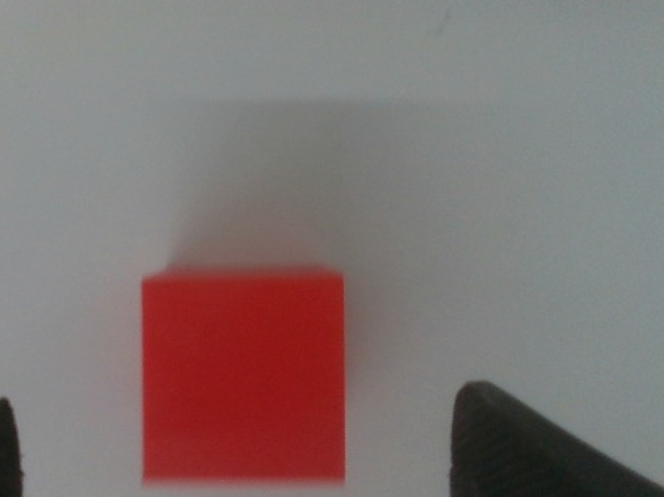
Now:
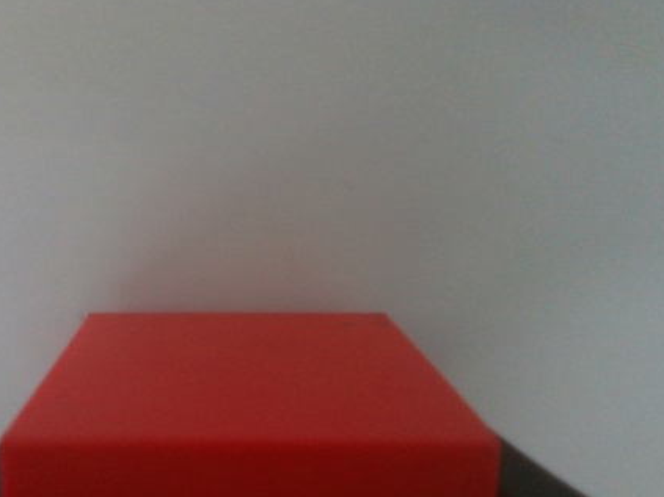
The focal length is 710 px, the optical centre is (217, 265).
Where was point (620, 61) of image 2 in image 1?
[519, 112]
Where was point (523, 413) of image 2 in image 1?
[467, 331]
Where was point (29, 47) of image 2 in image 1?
[163, 112]
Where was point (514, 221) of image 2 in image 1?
[456, 210]
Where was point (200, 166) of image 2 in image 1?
[262, 179]
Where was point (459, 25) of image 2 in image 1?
[418, 93]
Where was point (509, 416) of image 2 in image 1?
[458, 333]
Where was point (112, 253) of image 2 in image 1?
[209, 231]
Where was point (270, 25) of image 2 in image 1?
[304, 96]
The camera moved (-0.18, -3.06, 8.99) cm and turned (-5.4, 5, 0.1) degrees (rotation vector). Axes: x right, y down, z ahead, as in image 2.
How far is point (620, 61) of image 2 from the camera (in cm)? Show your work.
Same point in image 1: (519, 112)
Lens distortion: small
Corrected for the turn = (519, 112) rotated by (5.4, -5, -0.1) degrees = (454, 46)
Parallax in x = 454 - 620 = -166 px
Pixels from centre = 454 - 217 = 237 px
Depth = (focal length * move right - pixels from centre * move ahead) / parallax = (710 * (-0.18) - 237 * 8.99) / (-166) = (-127.8 - 2130.63) / (-166) = -2258.43 / (-166) = 13.6 cm
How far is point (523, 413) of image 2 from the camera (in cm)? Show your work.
Same point in image 1: (467, 331)
Lens distortion: small
Corrected for the turn = (467, 331) rotated by (5.4, -5, -0.1) degrees = (398, 263)
Parallax in y = 263 - 413 = -150 px
Pixels from centre = 263 - 265 = -2 px
Depth = (focal length * move down - pixels from centre * move ahead) / parallax = (710 * (-3.06) - (-2) * 8.99) / (-150) = (-2172.6 - (-17.98)) / (-150) = -2154.62 / (-150) = 14.4 cm
